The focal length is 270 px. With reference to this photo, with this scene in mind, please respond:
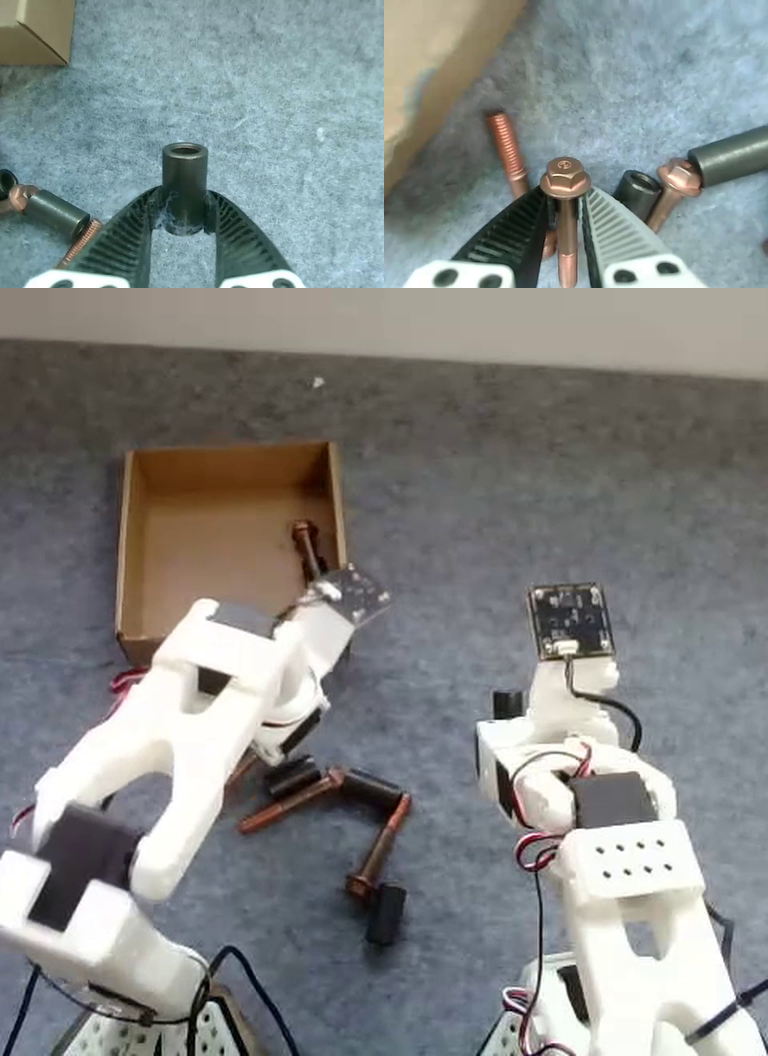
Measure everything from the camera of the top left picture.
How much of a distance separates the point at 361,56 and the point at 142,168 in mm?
166

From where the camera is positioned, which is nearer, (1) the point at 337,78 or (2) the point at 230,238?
(2) the point at 230,238

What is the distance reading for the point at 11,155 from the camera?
0.595 ft

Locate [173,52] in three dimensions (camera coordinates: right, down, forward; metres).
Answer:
(-0.018, -0.064, 0.189)

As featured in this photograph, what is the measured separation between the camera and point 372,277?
164 mm

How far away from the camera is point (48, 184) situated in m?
0.18

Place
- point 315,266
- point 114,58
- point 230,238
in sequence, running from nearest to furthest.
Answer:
1. point 230,238
2. point 315,266
3. point 114,58

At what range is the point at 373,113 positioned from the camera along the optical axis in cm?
17.8

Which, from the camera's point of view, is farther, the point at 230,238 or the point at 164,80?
the point at 164,80

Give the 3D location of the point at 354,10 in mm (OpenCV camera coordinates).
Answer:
(110, -94, 190)

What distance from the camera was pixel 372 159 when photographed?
0.572 feet

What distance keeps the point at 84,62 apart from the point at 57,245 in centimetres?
12.3

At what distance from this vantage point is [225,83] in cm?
18.5

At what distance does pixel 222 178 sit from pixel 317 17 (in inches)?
5.14

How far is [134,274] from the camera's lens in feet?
0.26

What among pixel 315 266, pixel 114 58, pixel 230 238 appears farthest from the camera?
pixel 114 58

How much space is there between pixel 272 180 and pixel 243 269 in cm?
10.1

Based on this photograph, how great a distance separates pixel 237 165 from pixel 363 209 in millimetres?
83

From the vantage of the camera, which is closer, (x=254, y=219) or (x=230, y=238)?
(x=230, y=238)

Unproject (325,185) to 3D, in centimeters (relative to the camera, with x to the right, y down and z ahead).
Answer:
(8.0, 2.6, 17.3)

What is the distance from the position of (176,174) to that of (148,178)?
0.263 feet

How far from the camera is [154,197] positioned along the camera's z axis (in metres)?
0.11

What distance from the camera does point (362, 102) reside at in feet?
0.59
